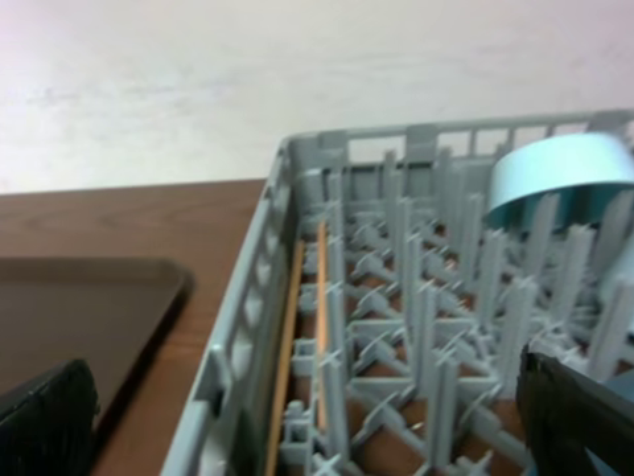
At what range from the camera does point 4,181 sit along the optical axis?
666 millimetres

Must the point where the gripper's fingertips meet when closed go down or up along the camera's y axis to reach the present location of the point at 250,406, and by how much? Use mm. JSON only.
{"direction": "down", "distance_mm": 57}

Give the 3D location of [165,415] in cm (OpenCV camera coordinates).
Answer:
(-10.4, 12.2, 28.9)

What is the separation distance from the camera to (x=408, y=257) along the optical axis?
0.290 meters

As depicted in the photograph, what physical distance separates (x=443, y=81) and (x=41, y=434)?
1.835 ft

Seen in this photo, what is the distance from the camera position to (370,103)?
1.843 ft

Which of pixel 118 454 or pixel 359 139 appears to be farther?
pixel 359 139

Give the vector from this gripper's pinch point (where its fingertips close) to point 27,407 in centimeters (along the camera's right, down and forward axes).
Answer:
(-4.7, -0.4, -2.2)

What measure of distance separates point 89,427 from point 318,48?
52.2 centimetres

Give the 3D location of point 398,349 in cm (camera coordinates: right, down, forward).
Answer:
(5.8, 8.0, 31.0)

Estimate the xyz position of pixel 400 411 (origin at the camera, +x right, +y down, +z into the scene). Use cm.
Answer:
(5.3, 11.0, 27.3)

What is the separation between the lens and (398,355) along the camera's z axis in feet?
1.005

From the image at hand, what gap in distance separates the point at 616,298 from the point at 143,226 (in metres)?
0.486

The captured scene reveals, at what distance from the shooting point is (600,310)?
1.058ft

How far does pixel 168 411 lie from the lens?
0.959 feet

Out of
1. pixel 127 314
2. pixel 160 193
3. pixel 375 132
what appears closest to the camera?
pixel 127 314

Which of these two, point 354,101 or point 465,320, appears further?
point 354,101

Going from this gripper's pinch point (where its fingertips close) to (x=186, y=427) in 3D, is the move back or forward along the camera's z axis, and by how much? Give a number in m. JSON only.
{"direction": "forward", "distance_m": 0.074}

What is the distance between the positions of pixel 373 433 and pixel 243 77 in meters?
0.461

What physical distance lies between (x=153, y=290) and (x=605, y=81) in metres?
0.574

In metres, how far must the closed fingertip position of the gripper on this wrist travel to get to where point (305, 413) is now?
0.187

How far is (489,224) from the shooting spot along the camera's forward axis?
14.75 inches

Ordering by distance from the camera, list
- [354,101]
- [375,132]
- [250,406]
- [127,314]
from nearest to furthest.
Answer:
1. [250,406]
2. [127,314]
3. [375,132]
4. [354,101]

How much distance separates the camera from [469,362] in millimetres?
294

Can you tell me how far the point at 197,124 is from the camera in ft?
1.948

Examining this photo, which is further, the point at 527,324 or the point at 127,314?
the point at 127,314
